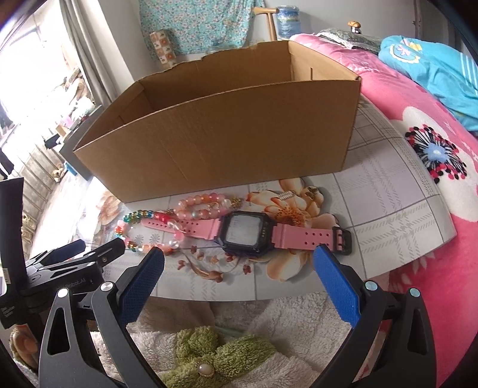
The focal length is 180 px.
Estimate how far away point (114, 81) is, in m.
1.26
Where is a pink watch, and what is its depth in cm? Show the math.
Location: (243, 233)
Endpoints: (263, 254), (267, 215)
Apparent size = √((267 - 263)² + (254 - 215)²) = 39 px
Physical size ≈ 3.6 cm
Depth = focal length × physical size / apparent size = 180 × 3.6 / 39 = 16.6 cm
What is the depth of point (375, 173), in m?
0.17
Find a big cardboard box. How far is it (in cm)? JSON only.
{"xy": [269, 111], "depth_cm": 12.7}
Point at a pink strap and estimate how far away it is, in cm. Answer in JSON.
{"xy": [286, 236], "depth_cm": 15.5}
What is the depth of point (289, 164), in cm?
18.0
